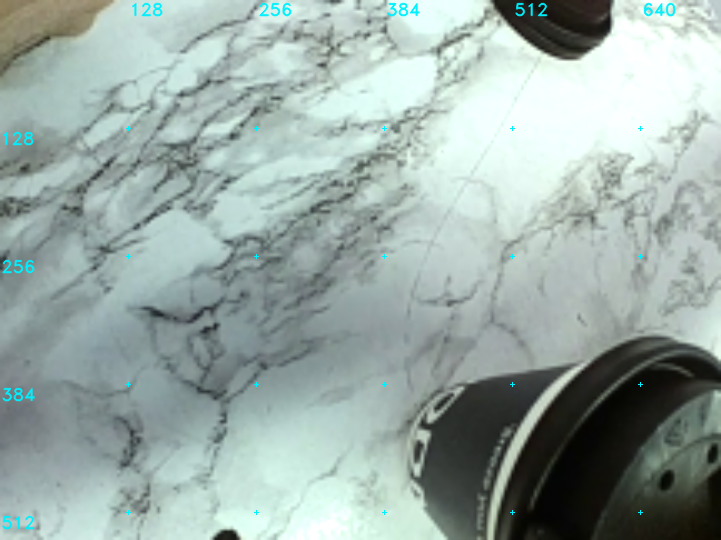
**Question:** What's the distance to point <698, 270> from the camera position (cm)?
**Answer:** 29 centimeters

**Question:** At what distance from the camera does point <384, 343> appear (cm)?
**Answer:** 20 centimeters

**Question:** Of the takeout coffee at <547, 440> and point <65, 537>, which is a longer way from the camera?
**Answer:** point <65, 537>

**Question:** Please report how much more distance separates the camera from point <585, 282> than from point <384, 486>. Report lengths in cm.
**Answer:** 6 centimeters

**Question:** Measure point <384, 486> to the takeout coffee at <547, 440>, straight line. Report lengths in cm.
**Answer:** 12 centimeters

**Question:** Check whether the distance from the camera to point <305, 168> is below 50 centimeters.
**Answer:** yes

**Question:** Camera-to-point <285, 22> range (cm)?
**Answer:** 21 centimeters

